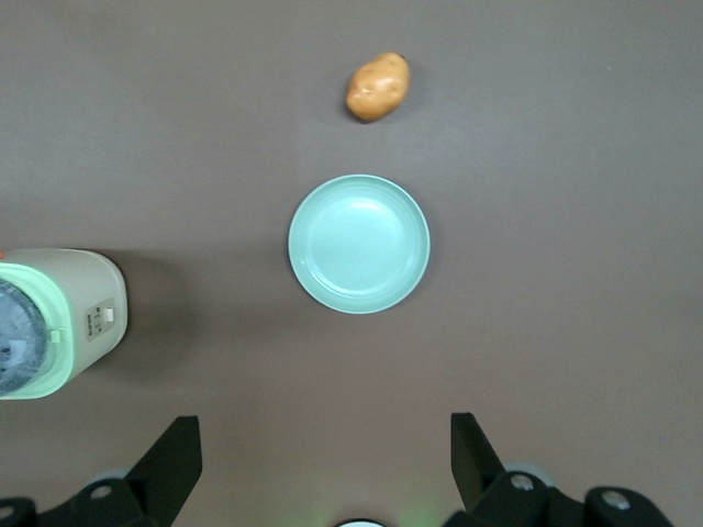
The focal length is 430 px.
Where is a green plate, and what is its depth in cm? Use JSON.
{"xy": [359, 245], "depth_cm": 61.4}
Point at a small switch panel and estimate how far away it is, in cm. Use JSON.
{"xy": [102, 318], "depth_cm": 54.8}
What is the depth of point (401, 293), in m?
0.618
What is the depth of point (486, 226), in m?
0.619
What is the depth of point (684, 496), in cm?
70.5
